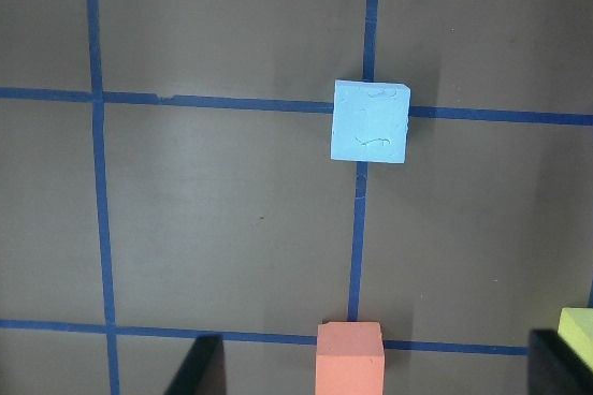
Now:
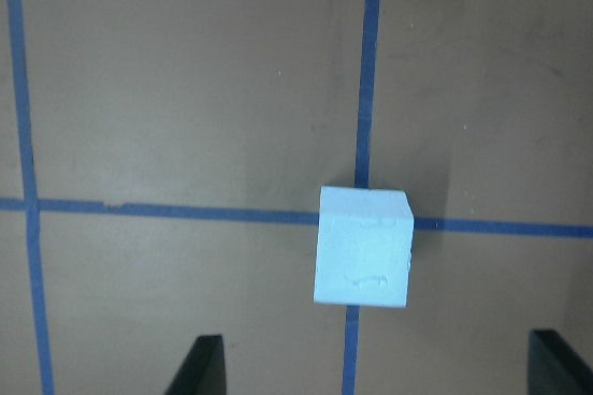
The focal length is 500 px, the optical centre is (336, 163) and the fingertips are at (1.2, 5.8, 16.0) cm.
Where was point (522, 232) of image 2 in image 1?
[500, 118]
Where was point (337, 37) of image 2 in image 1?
out of view
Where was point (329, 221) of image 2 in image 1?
[343, 92]
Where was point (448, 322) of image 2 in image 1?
[440, 197]
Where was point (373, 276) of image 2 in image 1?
[378, 138]
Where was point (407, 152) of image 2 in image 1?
[405, 51]
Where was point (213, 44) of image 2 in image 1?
out of view
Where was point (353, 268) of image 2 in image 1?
[362, 132]
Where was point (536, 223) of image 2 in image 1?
[512, 111]
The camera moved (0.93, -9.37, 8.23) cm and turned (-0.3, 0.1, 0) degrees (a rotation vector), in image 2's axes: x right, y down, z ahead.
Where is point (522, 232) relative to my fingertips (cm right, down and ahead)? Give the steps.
Same point in image 1: (500, 118)
Lens distortion: small
Without the rotation = (500, 118) rotated by (0.3, -0.1, 0) degrees = (499, 115)
Disparity in y = 115 - 232 = -117 px
Pixels from centre = 115 - 163 = -48 px
Depth = (focal length * move down - pixels from centre * move ahead) / disparity = (500 * (-9.37) - (-48) * 8.23) / (-117) = (-4685 - (-395.04)) / (-117) = -4289.96 / (-117) = 36.7 cm
Right of the camera = (x - centre x) * depth / focal length = (522 - 336) * 36.7 / 500 = 13.7 cm
Down from the camera = (y - centre y) * depth / focal length = (232 - 163) * 36.7 / 500 = 5.1 cm
From the fingertips = (right, down, depth) - fingertips = (13.7, 5.1, 36.7) - (1.2, 5.8, 16.0) = (12.5, -0.7, 20.7) cm
Would the fingertips close on that exact spot? no
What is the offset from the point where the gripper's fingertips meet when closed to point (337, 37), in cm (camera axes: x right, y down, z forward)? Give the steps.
Same point in image 1: out of view, so can't triangulate
Depth by eye ≈ 33.9 cm
Right of the camera = (x - centre x) * depth / focal length = (337 - 336) * 33.9 / 500 = 0.1 cm
Down from the camera = (y - centre y) * depth / focal length = (37 - 163) * 33.9 / 500 = -8.5 cm
From the fingertips = (right, down, depth) - fingertips = (0.1, -8.5, 33.9) - (1.2, 5.8, 16.0) = (-1.1, -14.3, 17.9) cm
Would the fingertips close on that exact spot? no
